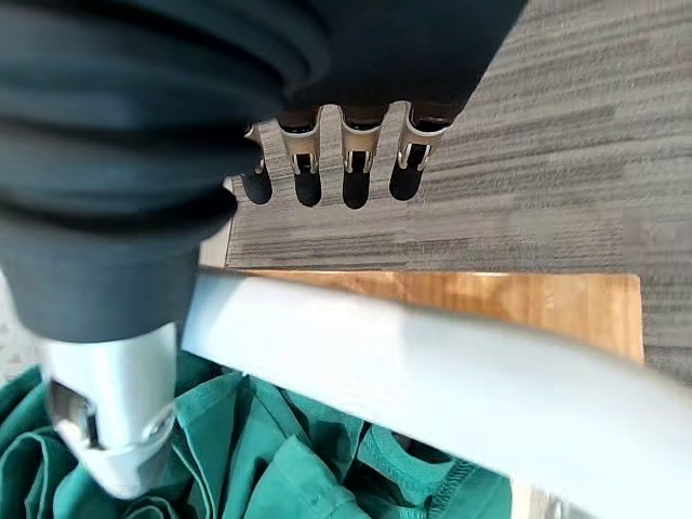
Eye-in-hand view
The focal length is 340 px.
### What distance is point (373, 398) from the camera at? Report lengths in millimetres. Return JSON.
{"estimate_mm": 84}

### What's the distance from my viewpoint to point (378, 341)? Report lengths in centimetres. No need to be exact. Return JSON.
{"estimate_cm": 8}

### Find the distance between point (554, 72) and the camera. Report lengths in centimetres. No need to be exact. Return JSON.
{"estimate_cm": 55}

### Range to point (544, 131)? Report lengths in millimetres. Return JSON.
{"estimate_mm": 544}

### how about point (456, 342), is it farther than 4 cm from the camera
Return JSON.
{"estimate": true}

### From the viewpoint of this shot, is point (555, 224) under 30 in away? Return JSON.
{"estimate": true}

